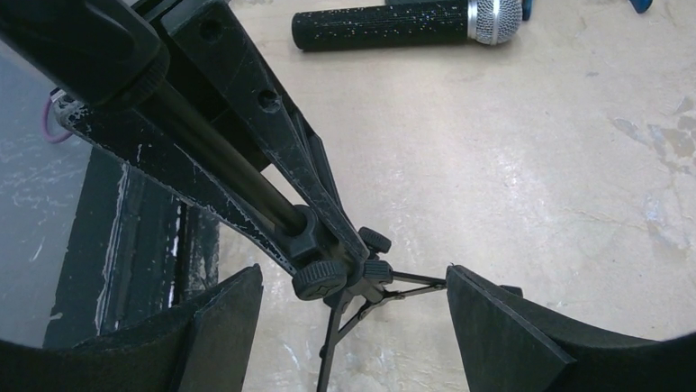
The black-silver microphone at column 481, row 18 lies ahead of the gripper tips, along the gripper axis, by 11.5 in.
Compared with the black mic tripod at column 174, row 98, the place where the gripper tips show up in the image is lower.
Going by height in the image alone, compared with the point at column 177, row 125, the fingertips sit lower.
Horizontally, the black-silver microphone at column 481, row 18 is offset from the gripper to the right.
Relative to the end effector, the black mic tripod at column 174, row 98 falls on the left.
